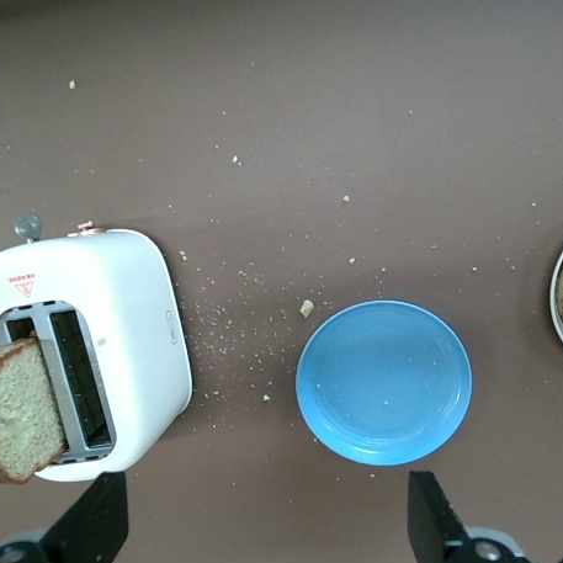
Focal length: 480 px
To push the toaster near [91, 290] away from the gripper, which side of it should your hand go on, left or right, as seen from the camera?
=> right
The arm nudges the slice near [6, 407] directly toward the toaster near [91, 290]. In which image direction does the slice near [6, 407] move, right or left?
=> right
